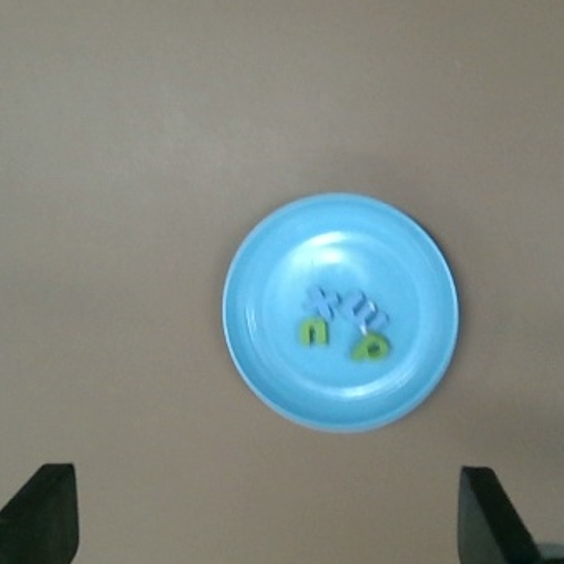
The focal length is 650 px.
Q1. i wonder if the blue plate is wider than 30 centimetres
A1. No

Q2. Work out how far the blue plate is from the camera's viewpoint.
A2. 56.3 centimetres

